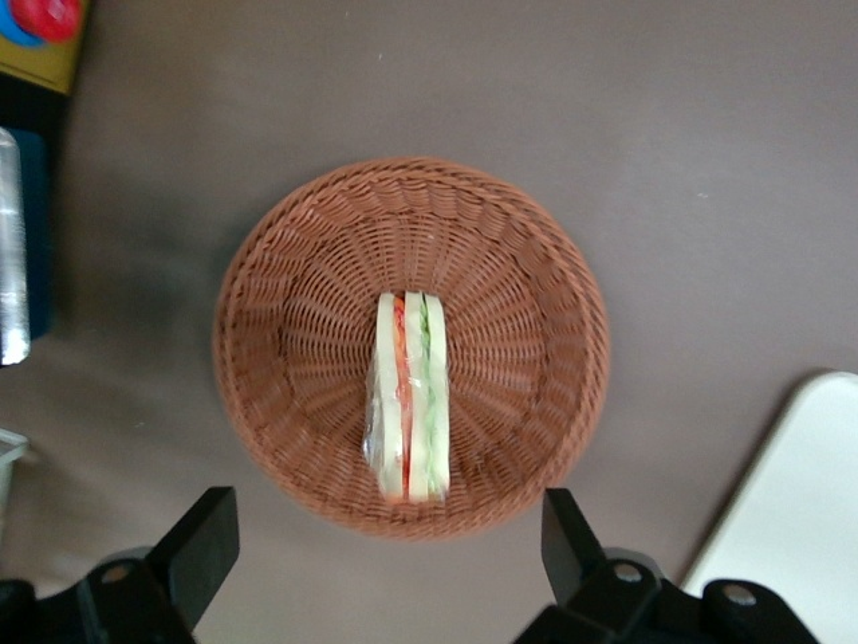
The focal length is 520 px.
Question: How wide must the gripper open to fit around the basket located at (436, 227)? Report lengths in inches. Use a full sentence.
Answer: The physical width of the basket located at (436, 227) comes out to 11.6 inches.

Question: Tell me which of the basket located at (436, 227) and the sandwich located at (406, 446) sits nearer to the lens. Use a full sentence.
Answer: Between the basket located at (436, 227) and the sandwich located at (406, 446), the one more in the foreground is the sandwich.

Question: Measure the width of the sandwich located at (406, 446) from the image. Report lengths in inches. Tell me briefly.
Answer: The sandwich located at (406, 446) has a width of 2.1 inches.

Question: wondering how long the sandwich located at (406, 446) is
Report lengths in inches. Use a full sentence.
Answer: The actual length of the sandwich located at (406, 446) is close to 5.9 inches.

